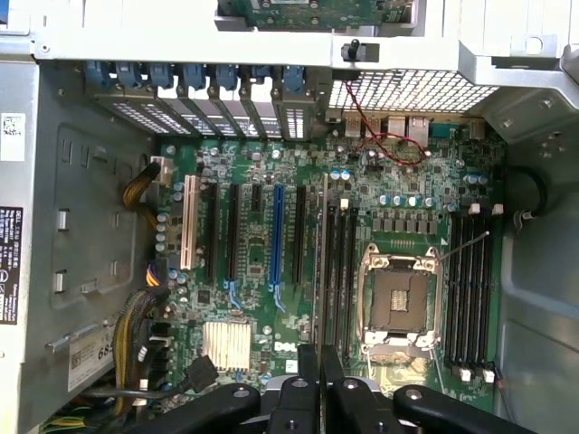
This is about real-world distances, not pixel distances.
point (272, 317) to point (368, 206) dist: 13.8 cm
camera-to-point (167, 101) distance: 24.0 cm
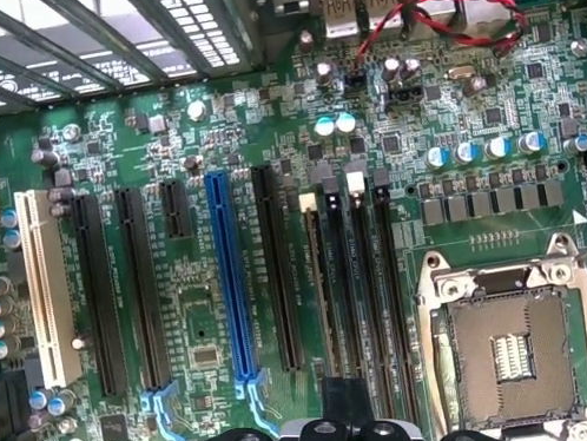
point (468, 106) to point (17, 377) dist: 23.6 cm
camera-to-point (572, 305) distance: 20.0 cm
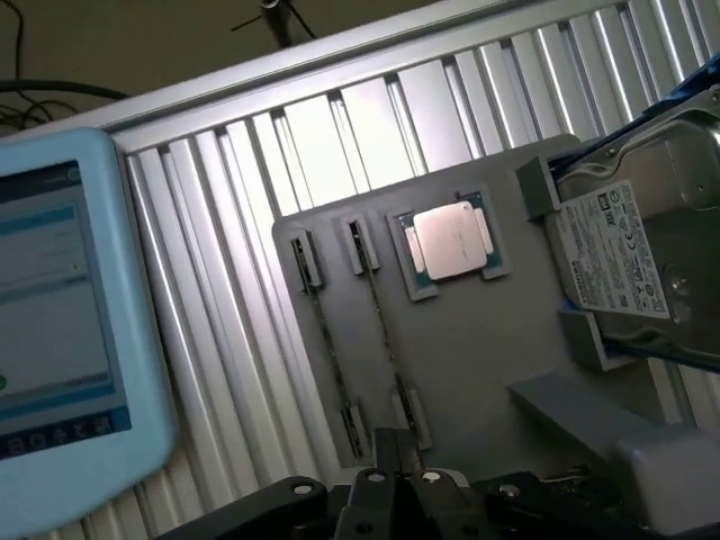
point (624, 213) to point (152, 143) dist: 28.1 cm
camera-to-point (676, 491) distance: 14.2 cm
